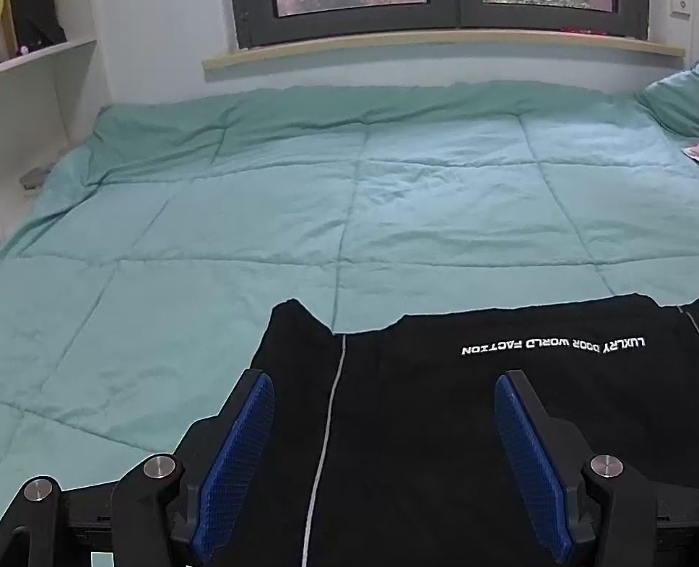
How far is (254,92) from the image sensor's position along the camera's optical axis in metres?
1.077

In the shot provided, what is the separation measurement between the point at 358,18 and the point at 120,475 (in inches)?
45.75

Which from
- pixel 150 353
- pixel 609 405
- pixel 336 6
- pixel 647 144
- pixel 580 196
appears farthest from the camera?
pixel 336 6

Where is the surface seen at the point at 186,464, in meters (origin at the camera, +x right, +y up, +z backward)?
(-0.032, -0.035, -0.078)

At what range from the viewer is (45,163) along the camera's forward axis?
106.5 centimetres

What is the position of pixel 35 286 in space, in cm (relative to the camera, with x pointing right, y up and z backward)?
(-55.4, -1.2, -64.8)

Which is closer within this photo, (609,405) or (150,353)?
(609,405)

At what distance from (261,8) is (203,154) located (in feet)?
1.475

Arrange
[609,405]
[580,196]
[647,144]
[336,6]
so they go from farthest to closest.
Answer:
[336,6]
[647,144]
[580,196]
[609,405]

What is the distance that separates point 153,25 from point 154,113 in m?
0.251

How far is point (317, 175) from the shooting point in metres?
0.857

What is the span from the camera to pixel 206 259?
0.666 metres

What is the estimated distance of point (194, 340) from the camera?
1.726 ft

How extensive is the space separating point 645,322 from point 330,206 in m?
0.547

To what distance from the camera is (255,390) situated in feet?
0.346

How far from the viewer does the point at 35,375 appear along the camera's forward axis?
1.577 ft

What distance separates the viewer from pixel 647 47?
0.919 metres

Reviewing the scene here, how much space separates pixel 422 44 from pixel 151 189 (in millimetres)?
741

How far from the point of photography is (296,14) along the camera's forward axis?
1065mm

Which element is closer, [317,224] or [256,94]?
[317,224]

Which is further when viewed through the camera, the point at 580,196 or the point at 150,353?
the point at 580,196

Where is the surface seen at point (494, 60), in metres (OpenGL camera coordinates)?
(0.368, 0.579, -1.017)

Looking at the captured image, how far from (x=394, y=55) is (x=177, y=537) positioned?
3.800 ft
